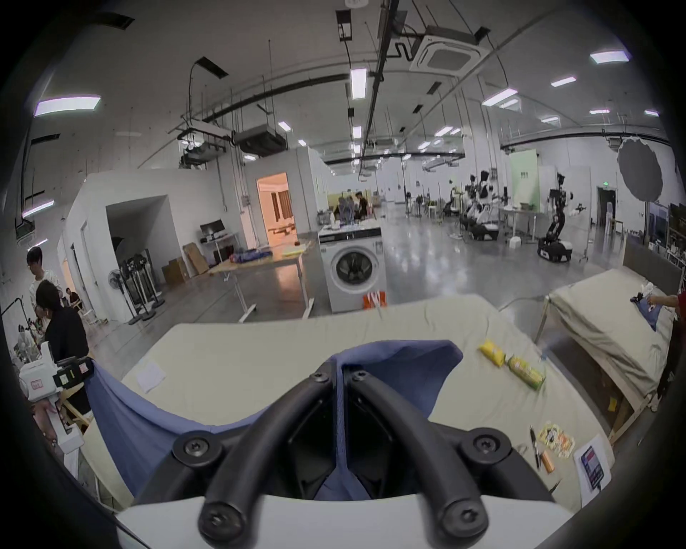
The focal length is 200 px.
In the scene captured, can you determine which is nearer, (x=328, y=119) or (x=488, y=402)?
(x=488, y=402)

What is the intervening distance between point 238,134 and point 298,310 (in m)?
5.287

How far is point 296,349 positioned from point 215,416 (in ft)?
1.451

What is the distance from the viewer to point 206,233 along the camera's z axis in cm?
483.8

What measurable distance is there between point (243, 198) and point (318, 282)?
494.5 cm

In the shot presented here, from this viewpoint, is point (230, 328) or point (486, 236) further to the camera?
point (486, 236)

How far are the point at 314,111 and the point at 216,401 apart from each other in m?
9.383

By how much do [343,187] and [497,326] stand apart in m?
7.717

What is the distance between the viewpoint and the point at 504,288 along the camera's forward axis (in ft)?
6.530

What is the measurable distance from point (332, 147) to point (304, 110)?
2.035m

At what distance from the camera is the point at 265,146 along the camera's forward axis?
501.9cm

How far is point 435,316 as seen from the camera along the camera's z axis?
2.896 feet

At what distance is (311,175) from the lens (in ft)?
19.918

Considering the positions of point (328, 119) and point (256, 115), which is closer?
point (256, 115)

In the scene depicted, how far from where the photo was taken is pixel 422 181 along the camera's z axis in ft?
23.587

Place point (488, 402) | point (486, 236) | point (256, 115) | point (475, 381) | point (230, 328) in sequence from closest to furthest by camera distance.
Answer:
point (488, 402)
point (475, 381)
point (230, 328)
point (486, 236)
point (256, 115)

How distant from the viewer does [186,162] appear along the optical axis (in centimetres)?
425.3

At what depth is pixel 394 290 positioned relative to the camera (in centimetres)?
251.1

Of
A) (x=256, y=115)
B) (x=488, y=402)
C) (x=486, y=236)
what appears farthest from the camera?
(x=256, y=115)

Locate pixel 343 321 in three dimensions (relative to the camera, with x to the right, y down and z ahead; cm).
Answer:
(0.1, 22.8, 98.2)

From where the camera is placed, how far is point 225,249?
18.034 ft

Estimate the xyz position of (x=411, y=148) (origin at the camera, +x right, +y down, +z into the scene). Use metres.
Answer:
(2.855, -5.299, 7.126)

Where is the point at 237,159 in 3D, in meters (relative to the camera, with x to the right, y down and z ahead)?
(-3.536, -3.863, 5.478)
